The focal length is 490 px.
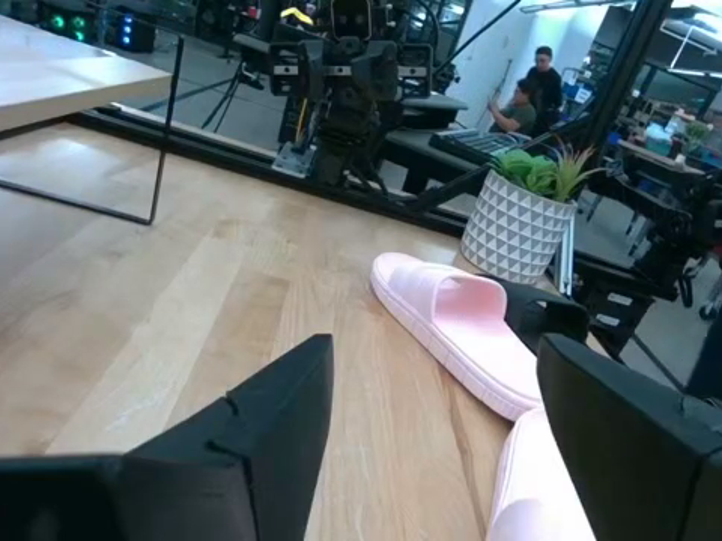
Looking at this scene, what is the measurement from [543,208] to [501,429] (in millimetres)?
346

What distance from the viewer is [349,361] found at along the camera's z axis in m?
0.38

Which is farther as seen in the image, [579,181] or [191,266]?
[579,181]

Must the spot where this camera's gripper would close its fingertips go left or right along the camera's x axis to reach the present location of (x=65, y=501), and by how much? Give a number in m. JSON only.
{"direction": "left", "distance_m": 0.041}

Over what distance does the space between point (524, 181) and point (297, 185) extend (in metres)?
0.31

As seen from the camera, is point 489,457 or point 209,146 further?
point 209,146

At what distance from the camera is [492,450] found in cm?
33.0

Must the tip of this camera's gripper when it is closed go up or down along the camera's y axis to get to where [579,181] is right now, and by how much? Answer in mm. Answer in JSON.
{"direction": "up", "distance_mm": 141}

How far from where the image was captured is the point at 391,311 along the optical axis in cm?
46.7

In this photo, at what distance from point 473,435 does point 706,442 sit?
298 mm

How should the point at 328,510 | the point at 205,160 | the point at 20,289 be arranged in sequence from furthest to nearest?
the point at 205,160 → the point at 20,289 → the point at 328,510

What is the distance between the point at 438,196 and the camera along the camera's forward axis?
758 mm

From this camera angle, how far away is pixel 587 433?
0.08 meters

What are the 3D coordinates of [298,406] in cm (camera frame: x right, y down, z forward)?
(-1.0, 2.2, 7.9)

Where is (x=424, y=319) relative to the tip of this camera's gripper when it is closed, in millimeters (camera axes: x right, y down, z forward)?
(39, 24, 324)

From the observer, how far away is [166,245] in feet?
1.52

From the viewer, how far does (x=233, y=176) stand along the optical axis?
2.205ft

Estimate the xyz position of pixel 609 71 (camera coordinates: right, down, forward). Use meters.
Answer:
(0.333, -0.267, 0.625)

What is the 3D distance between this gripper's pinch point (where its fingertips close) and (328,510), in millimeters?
181

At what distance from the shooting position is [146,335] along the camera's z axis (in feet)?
1.09

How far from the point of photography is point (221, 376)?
0.32 m

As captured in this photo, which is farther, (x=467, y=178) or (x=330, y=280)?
(x=467, y=178)

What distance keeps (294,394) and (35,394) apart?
0.824 ft

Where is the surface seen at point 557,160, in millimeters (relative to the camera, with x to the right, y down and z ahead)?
(279, -157, 672)

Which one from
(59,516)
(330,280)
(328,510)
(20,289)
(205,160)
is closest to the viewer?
(59,516)

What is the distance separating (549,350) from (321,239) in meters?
0.49

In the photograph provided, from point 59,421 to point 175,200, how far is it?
34.1 centimetres
